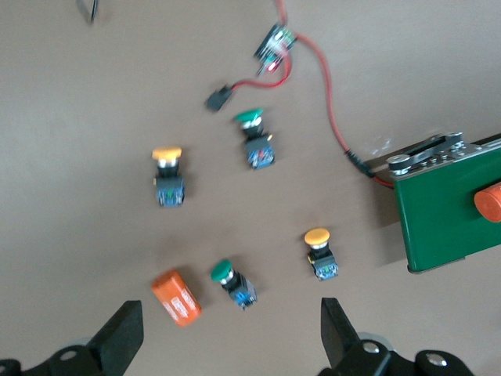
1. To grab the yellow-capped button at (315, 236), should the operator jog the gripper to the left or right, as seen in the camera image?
Right
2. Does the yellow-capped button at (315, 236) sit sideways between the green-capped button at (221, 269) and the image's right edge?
Yes
